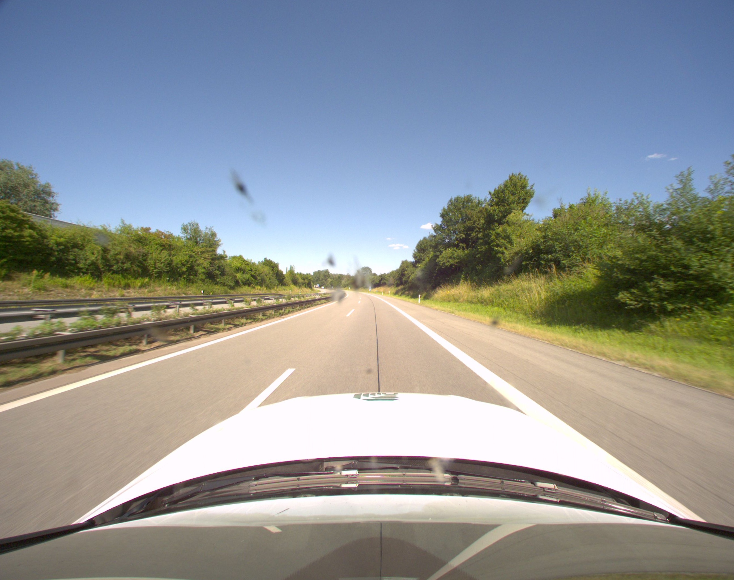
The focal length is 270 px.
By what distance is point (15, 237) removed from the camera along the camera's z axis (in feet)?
60.3

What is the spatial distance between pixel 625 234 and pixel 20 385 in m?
15.8

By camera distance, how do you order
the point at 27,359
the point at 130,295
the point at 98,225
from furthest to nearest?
the point at 98,225, the point at 130,295, the point at 27,359

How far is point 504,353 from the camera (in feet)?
20.7

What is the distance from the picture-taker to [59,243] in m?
21.5

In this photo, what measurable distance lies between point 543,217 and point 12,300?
121ft

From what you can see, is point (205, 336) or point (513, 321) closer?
point (205, 336)

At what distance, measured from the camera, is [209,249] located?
40.8m

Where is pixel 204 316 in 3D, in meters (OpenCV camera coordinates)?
(-5.95, 0.99, 9.72)

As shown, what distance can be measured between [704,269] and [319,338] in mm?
11147

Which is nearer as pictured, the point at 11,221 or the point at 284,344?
the point at 284,344

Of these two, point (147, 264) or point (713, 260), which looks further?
point (147, 264)

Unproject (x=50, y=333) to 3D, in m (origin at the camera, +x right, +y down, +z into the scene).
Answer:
(-6.37, 0.87, 5.43)

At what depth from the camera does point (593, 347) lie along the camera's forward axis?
6909mm

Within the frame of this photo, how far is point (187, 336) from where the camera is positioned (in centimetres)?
924

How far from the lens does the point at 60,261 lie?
71.5 ft

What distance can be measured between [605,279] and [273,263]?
2966 inches

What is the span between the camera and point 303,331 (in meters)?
10.6

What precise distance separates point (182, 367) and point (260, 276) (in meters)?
61.6

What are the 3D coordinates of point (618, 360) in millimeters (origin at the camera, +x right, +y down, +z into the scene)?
(5067, 1465, 5640)

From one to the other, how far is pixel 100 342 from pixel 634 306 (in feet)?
51.3

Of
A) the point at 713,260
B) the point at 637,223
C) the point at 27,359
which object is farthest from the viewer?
the point at 637,223

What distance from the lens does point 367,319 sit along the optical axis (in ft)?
48.9
